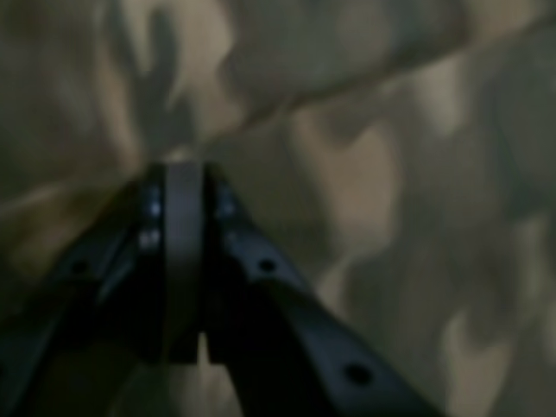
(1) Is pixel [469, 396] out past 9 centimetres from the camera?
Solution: yes
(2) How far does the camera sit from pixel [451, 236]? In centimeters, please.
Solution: 14.1 centimetres
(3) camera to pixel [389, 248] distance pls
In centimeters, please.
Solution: 13.7 centimetres
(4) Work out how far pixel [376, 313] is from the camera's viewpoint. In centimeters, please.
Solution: 13.8 centimetres
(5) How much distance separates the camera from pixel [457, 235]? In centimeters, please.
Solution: 14.1 centimetres
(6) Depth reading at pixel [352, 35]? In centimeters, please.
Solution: 13.0 centimetres
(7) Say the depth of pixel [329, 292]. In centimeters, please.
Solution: 13.4 centimetres
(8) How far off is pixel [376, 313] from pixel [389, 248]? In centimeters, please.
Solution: 1.9 centimetres
